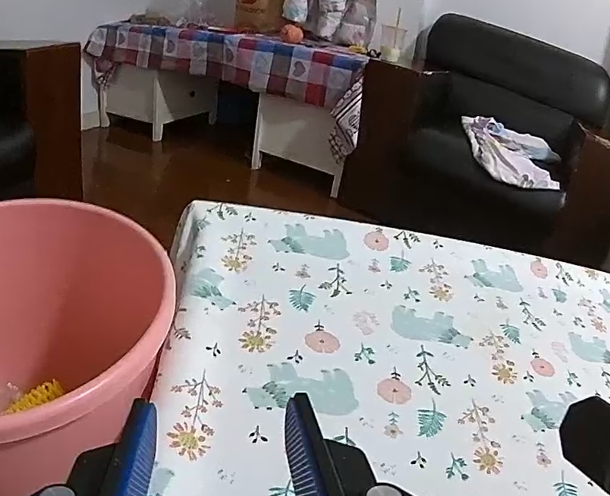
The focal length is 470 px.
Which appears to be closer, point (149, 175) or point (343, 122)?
point (343, 122)

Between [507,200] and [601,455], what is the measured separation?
1.34m

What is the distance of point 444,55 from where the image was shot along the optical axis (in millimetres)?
1768

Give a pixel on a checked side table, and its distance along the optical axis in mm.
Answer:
(234,63), 1663 mm

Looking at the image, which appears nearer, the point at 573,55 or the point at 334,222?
the point at 334,222

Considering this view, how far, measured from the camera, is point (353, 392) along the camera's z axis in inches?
10.67

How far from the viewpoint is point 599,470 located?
3.59 inches

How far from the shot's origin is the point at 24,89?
971 mm

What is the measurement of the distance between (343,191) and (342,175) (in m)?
0.06

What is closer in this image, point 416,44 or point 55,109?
point 55,109

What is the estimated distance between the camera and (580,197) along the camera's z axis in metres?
1.23

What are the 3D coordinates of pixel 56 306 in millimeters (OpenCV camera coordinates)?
(-205, 47, 347)

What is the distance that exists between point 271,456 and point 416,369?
0.12 m

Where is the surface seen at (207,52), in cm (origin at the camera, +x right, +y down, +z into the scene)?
(-35.1, -76.6, 168.7)

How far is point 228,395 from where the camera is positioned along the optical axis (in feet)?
0.81

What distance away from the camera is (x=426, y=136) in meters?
1.44

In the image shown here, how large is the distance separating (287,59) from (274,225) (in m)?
1.33

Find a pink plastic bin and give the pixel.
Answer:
[6, 336]

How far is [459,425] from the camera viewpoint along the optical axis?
262mm
